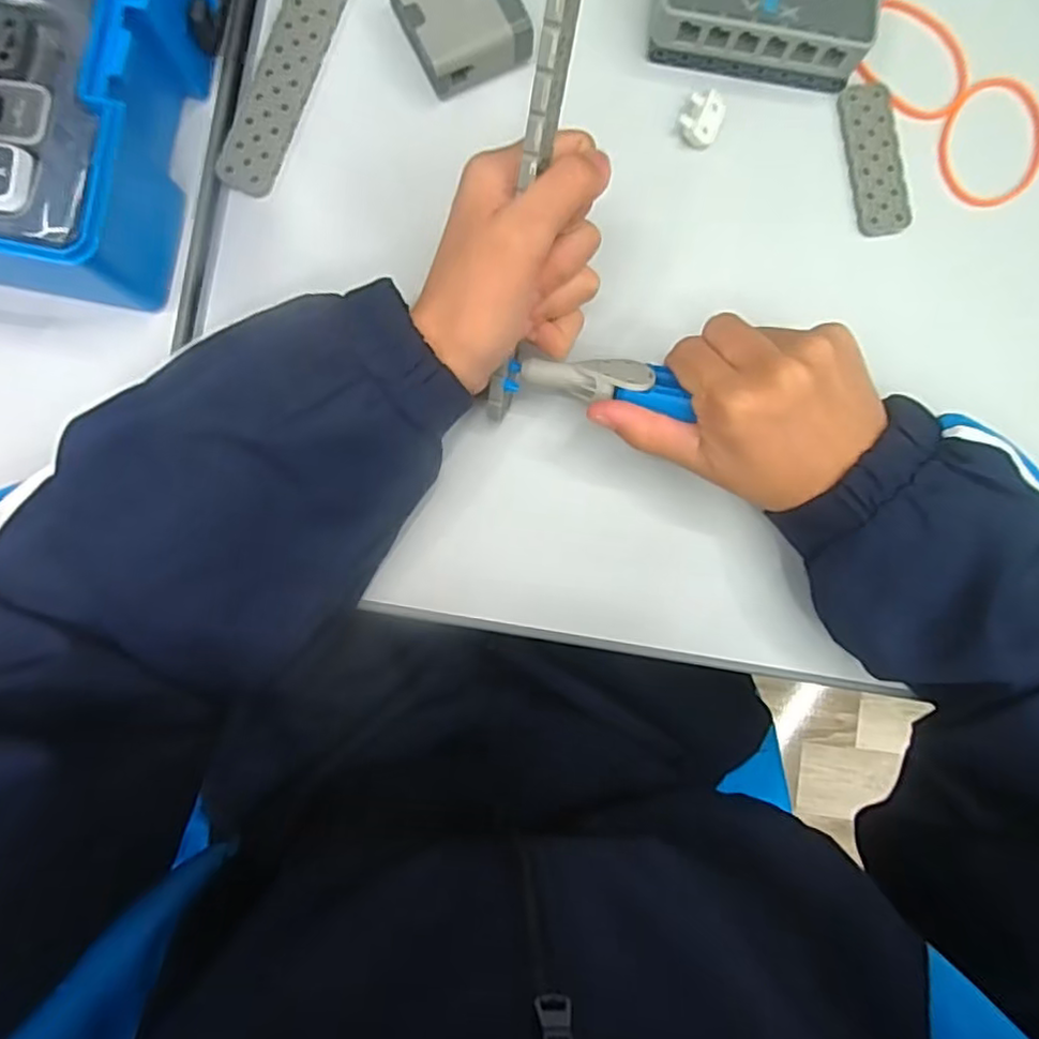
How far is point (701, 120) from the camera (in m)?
0.326
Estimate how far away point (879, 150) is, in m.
0.334
